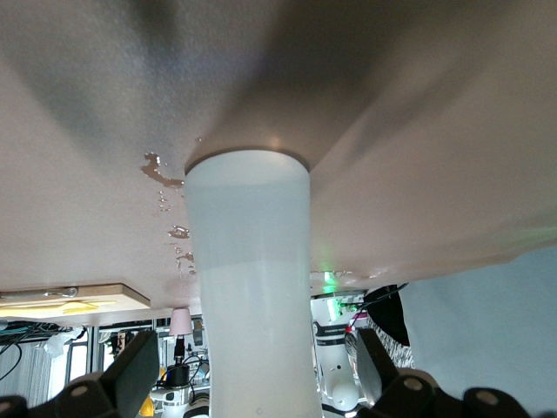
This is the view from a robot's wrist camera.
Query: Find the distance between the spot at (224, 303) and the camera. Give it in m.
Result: Around 0.155 m.
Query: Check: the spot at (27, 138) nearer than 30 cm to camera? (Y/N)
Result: Y
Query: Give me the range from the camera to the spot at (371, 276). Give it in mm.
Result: The spot at (371, 276) sits about 835 mm away.
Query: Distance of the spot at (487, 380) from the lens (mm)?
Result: It's 1507 mm away.
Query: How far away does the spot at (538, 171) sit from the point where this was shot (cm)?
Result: 24.0 cm or so.
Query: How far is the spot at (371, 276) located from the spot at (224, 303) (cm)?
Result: The distance is about 73.5 cm.
